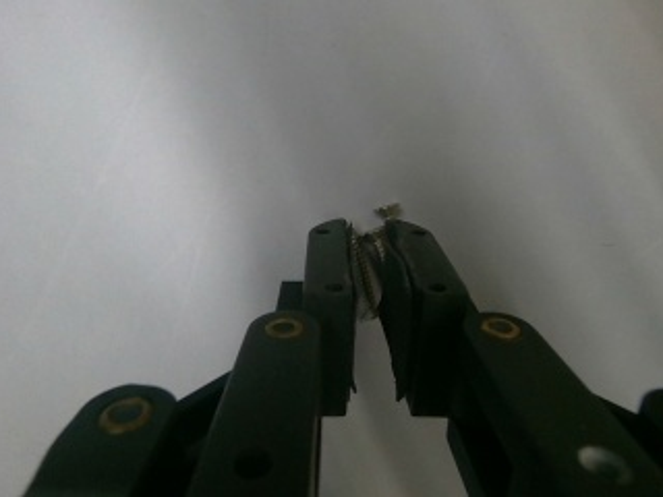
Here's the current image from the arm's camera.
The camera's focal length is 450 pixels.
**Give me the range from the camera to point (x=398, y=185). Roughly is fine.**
5 in

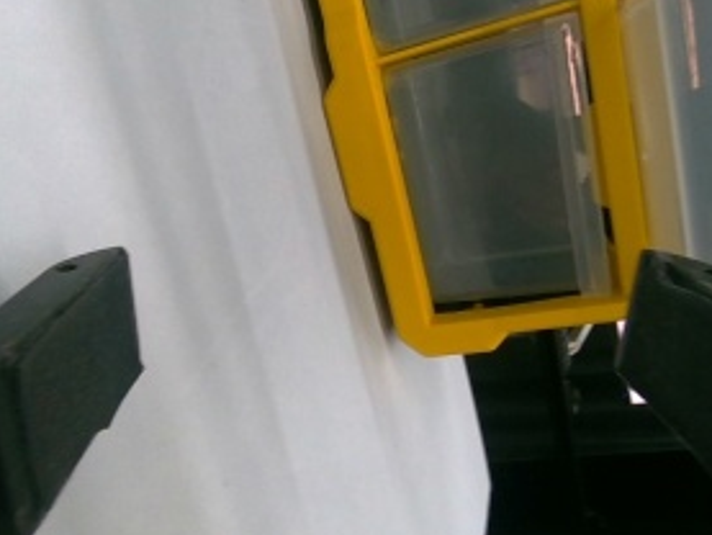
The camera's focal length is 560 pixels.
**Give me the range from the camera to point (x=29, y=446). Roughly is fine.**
2 in

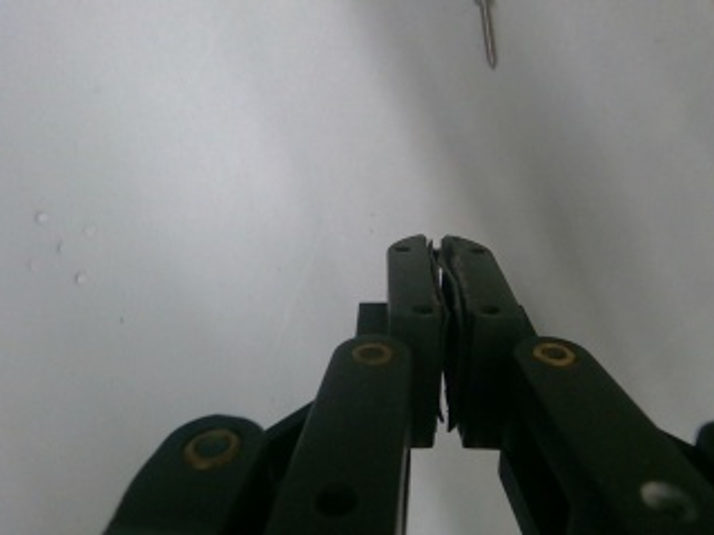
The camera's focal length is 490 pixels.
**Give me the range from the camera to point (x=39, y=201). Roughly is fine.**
6 in

